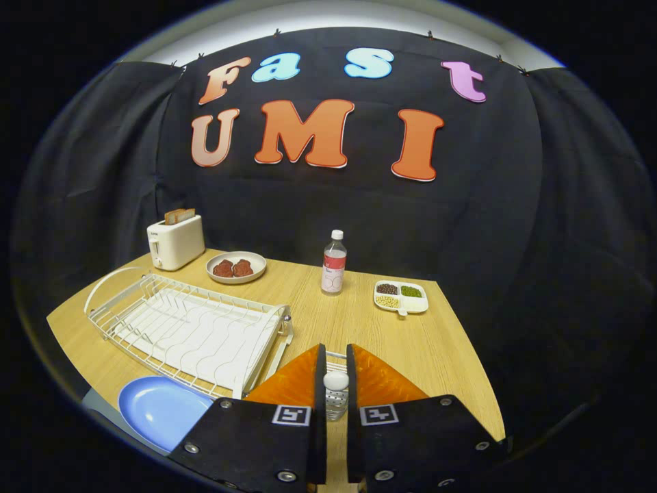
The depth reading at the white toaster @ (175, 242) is 57.9 centimeters.
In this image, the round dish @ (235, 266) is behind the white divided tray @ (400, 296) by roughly 10.3 centimeters.
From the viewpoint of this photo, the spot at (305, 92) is 60.9 centimeters away.
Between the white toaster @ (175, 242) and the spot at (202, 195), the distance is 38.1 centimeters.
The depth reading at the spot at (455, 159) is 59.2 centimeters.
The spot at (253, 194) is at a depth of 80.2 centimeters.
